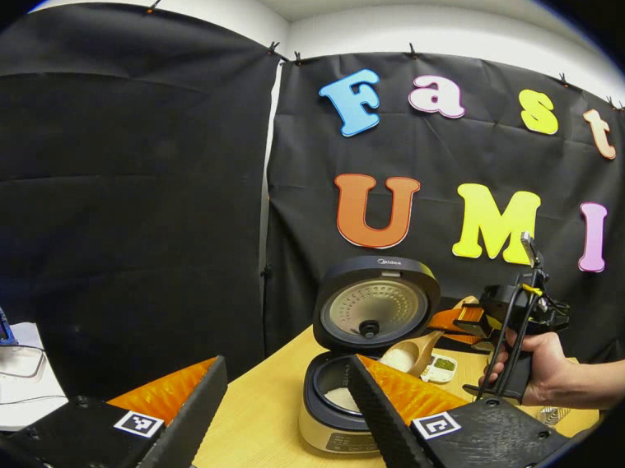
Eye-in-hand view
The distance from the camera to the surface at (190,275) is 79.4 cm.
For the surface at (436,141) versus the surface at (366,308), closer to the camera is the surface at (366,308).
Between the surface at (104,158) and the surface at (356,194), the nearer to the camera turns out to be the surface at (104,158).
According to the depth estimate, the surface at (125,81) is 48.8 cm from the camera.
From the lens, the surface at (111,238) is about 56.4 cm away.
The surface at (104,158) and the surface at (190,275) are 50.5 cm apart.
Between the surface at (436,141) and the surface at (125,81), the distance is 104.8 cm.
